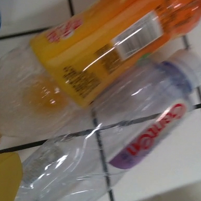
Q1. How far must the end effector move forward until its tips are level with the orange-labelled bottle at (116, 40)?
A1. Looks like 64 mm.

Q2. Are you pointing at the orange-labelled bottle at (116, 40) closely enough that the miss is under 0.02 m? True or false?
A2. false

